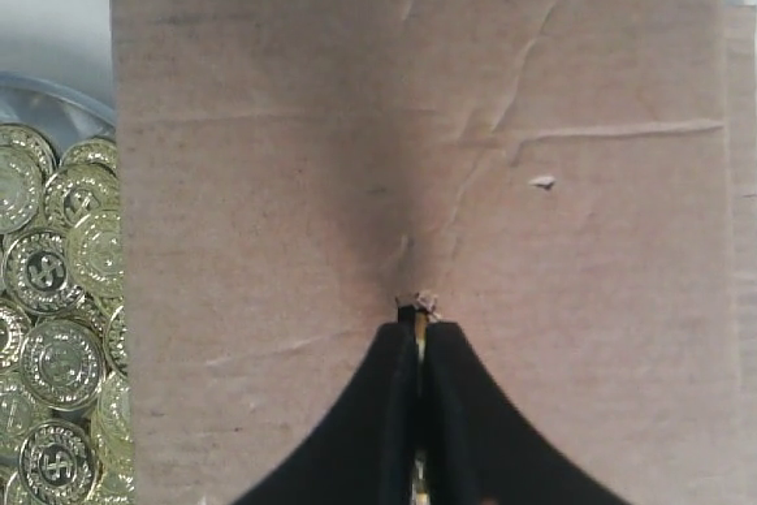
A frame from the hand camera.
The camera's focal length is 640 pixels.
the coin seen at (61, 361) L/R of the fingertips: left
the coin seen at (61, 361) axial distance ahead of gripper (inches): 4.2
